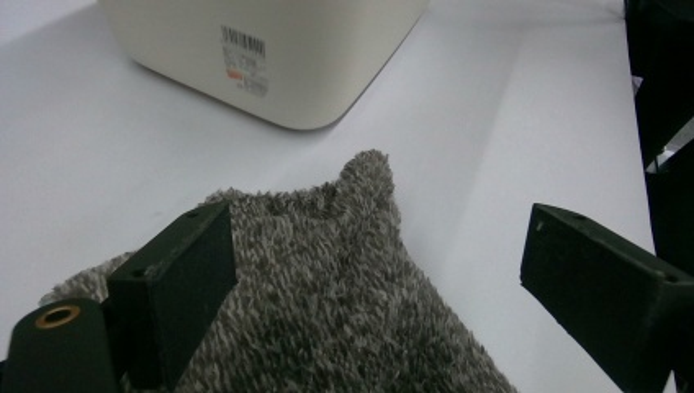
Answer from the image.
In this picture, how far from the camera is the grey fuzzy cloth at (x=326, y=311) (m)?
0.114 m
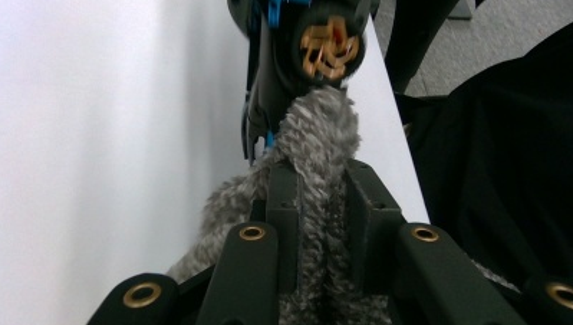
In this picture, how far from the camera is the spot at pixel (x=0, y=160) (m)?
0.195 m
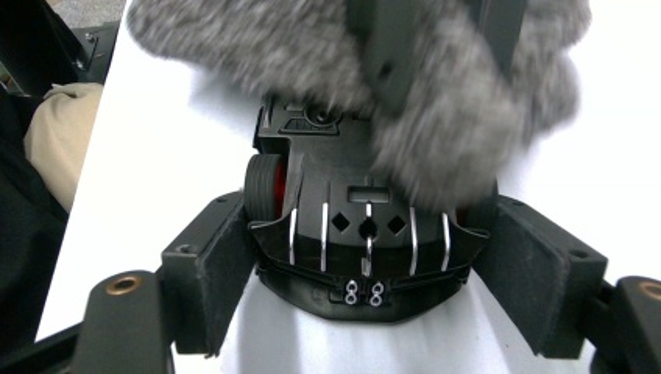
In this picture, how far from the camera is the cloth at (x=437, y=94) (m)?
0.064 m
